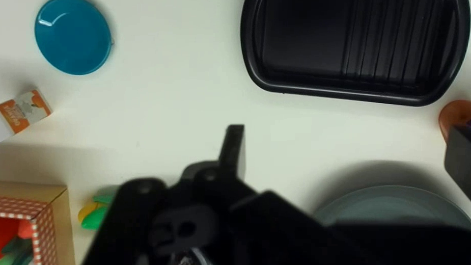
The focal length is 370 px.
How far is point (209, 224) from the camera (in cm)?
11.5
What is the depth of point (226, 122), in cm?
49.8
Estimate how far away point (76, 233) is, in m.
0.559
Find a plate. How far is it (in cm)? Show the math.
Position in the image: (397, 205)
Edge pixels: (328, 203), (461, 209)
Span in the image = sqrt((461 - 328)^2 + (209 - 203)^2) = 133 px
Real span: about 16.5 cm
Depth = focal length * real span / span in the image = 370 * 16.5 / 133 = 45.9 cm
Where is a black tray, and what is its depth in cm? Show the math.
Position in the image: (301, 26)
Edge pixels: (241, 22), (468, 43)
Span in the image = sqrt((468 - 241)^2 + (43 - 22)^2) = 228 px
Real span: about 25.7 cm
Depth = focal length * real span / span in the image = 370 * 25.7 / 228 = 41.7 cm
